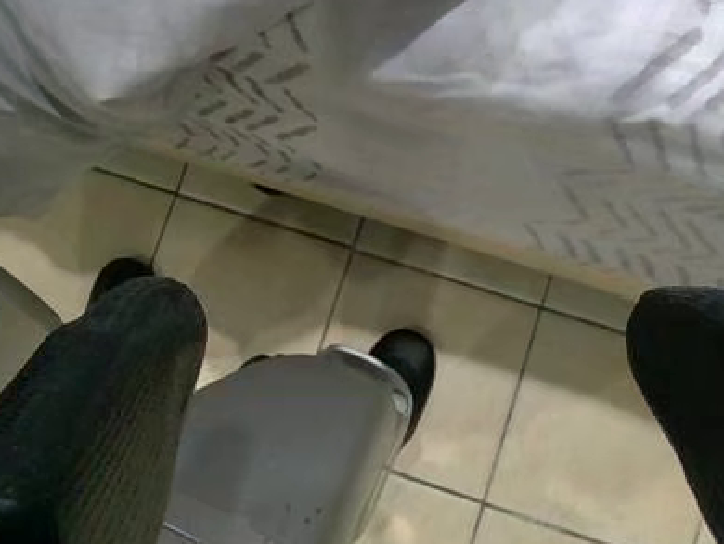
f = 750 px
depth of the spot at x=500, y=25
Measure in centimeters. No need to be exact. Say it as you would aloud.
Twenty-eight centimetres.
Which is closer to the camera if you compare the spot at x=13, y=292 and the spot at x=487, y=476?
The spot at x=13, y=292.
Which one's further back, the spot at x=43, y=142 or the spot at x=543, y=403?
The spot at x=543, y=403.
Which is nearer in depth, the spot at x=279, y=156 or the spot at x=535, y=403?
The spot at x=279, y=156.
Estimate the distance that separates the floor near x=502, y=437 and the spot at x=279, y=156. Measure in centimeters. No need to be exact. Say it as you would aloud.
Thirty-eight centimetres.
